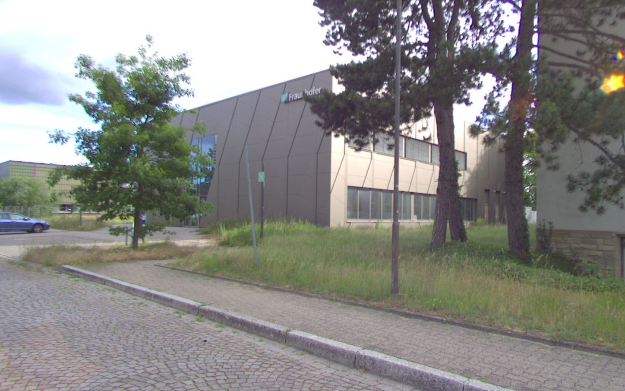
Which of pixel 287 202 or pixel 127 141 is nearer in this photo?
pixel 127 141

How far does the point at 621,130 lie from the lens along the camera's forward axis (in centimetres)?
828

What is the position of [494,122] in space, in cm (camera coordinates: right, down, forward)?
(352, -136, 808)

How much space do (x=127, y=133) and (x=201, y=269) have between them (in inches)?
220

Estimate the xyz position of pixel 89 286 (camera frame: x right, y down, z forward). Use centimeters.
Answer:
(-475, 189, 959)

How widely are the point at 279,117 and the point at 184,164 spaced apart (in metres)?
15.6

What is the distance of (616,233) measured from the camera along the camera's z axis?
15035 millimetres

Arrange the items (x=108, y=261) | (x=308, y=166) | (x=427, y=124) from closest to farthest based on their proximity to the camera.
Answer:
1. (x=427, y=124)
2. (x=108, y=261)
3. (x=308, y=166)

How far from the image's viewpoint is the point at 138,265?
12.3 metres

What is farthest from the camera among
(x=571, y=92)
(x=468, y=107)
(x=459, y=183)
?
(x=459, y=183)

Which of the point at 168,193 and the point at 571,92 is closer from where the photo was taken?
the point at 571,92

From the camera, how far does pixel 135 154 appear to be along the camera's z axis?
1479 cm

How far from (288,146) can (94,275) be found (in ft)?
63.0

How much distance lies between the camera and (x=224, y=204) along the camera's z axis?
33788mm

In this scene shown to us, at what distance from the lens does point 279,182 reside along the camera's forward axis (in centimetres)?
2898

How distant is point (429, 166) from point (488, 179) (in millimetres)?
11457

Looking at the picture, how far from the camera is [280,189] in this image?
28.9m

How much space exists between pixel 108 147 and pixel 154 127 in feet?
6.20

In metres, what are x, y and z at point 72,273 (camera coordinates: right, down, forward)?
(-6.05, 1.92, 11.40)

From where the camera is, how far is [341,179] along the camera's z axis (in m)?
26.3

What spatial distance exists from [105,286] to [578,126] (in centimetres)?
1066

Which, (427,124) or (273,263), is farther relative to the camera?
(427,124)

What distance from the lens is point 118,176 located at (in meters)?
14.0
